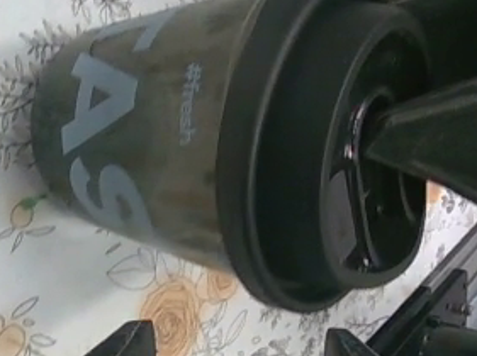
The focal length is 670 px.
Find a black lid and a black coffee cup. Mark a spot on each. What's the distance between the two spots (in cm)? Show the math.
Black lid: at (321, 221), depth ≈ 14.8 cm
Black coffee cup: at (201, 127), depth ≈ 15.3 cm
Difference across the image ≈ 3.5 cm
Depth difference = 15.3 - 14.8 = 0.5 cm
Straight-line distance = sqrt(difference across the image^2 + depth difference^2) = sqrt(3.5^2 + 0.5^2) = 3.5 cm
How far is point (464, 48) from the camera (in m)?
0.20
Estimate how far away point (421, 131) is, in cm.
16.9
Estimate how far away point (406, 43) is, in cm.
16.7
